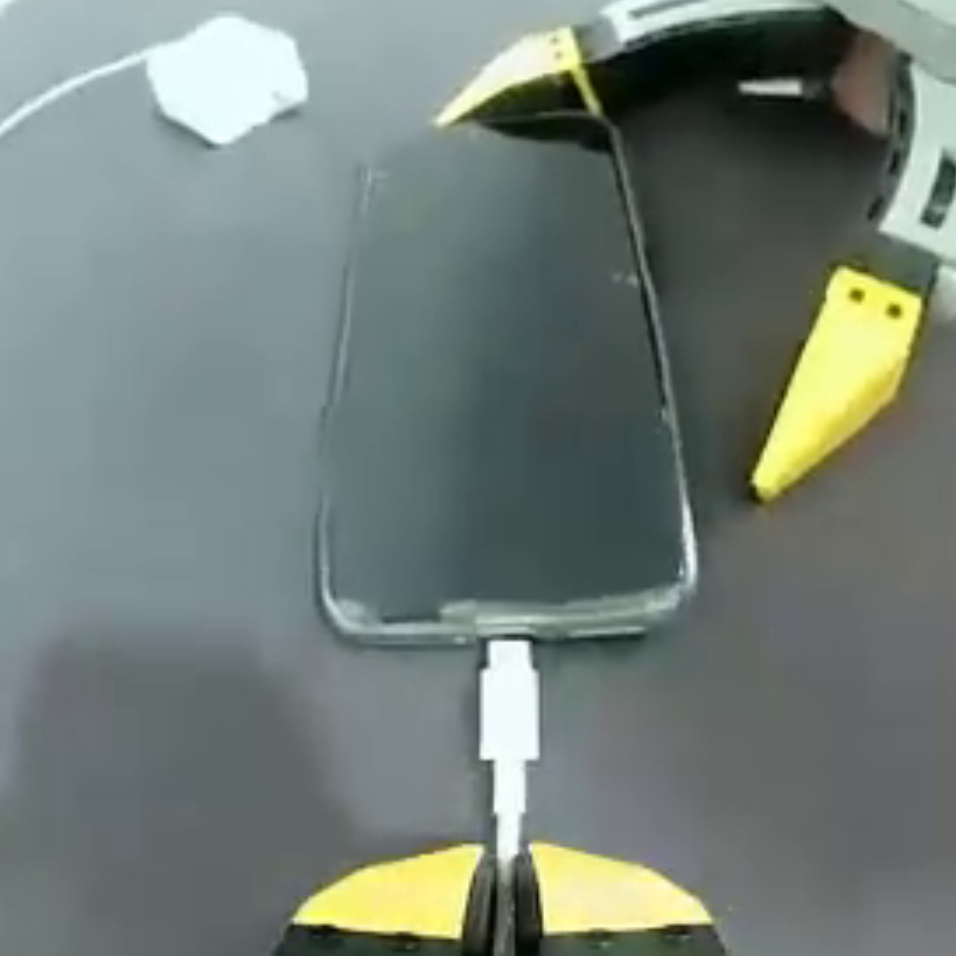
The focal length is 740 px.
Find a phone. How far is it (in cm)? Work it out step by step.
Location: (502, 474)
Opposite edges: (333, 391), (666, 372)
Size in the image = sqrt((666 - 333)^2 + (391 - 372)^2) = 334 px
True size: about 7.9 cm
Depth = focal length * true size / size in the image = 740 * 7.9 / 334 = 17.5 cm
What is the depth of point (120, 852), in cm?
13.0
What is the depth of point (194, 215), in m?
0.217
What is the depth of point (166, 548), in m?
0.162
